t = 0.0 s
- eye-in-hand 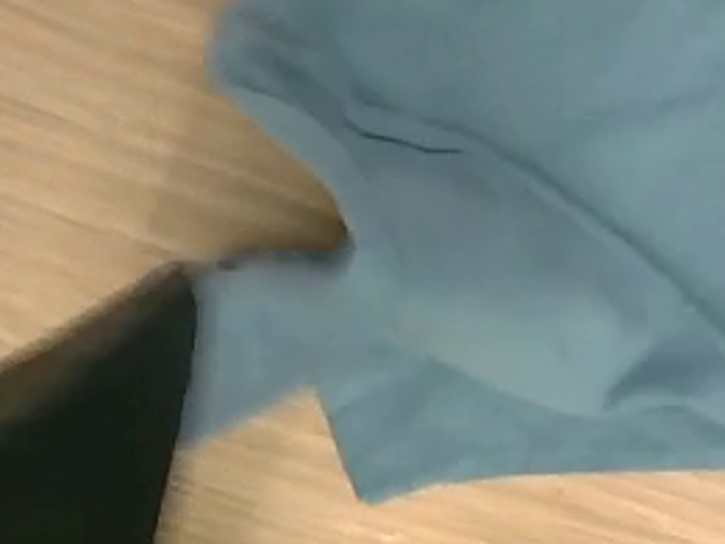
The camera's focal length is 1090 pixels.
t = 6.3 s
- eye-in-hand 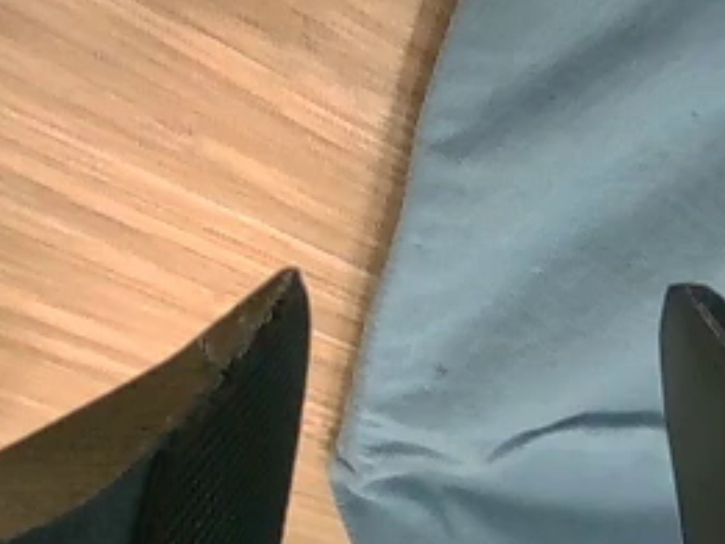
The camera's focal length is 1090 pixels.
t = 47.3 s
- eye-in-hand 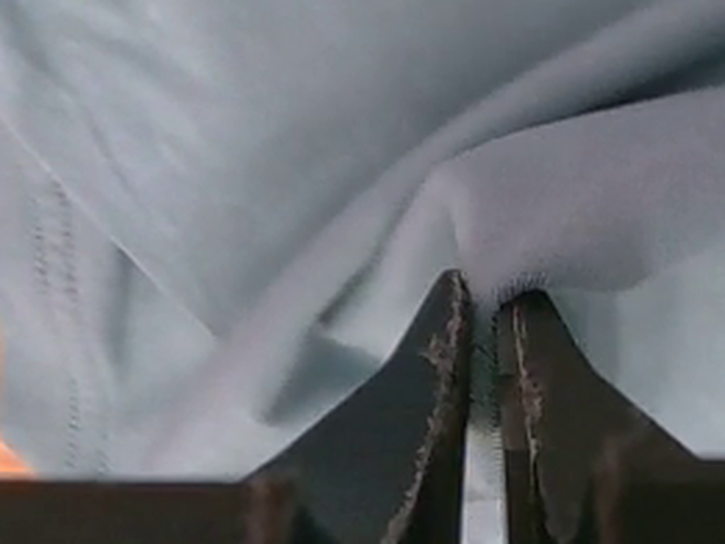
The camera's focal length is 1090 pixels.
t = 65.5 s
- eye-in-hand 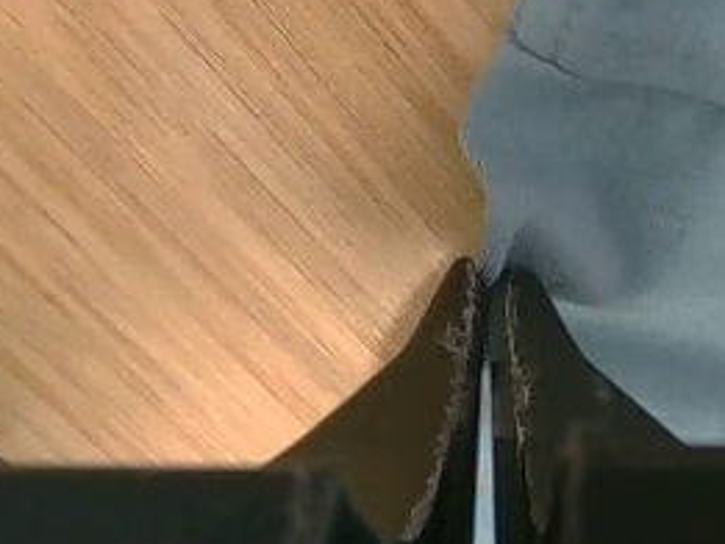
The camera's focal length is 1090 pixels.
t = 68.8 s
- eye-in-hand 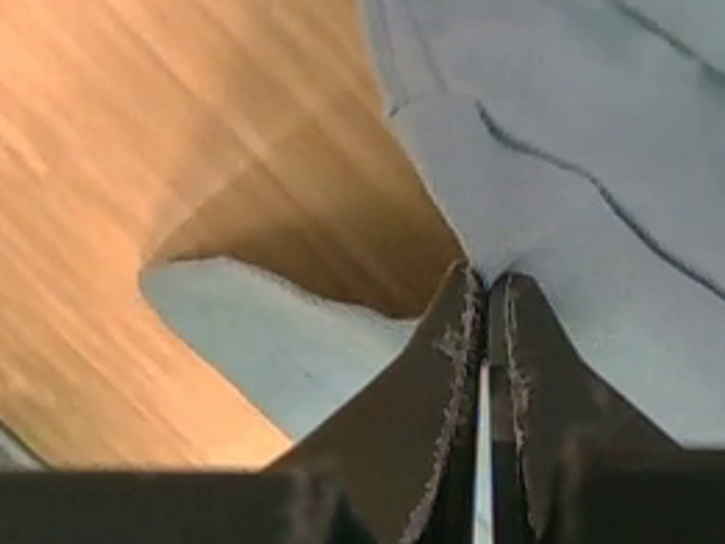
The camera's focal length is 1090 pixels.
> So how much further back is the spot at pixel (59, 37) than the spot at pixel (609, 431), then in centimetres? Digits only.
17.7
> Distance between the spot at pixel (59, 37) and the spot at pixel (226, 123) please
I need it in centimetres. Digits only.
4.4
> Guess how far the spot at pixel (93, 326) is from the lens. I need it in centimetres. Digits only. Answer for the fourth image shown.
17.1
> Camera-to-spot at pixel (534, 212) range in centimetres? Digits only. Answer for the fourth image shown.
15.3
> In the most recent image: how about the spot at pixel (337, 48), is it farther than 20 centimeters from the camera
Yep.
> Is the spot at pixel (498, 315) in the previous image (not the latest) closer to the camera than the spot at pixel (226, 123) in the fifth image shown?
Yep.
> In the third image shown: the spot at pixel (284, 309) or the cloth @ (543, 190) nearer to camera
cloth @ (543, 190)
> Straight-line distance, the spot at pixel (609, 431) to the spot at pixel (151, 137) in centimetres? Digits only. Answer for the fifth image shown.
20.2
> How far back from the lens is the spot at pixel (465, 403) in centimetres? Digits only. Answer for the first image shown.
35.2
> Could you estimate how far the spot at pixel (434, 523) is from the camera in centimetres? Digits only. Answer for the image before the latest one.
7.3
